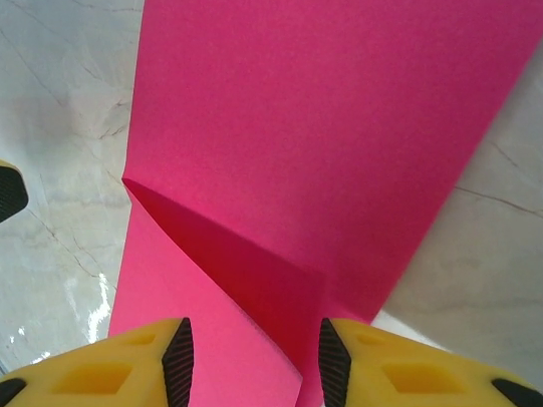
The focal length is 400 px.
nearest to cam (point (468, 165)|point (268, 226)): point (468, 165)
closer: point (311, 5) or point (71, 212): point (311, 5)
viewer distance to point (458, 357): 7 cm
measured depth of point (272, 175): 11 cm
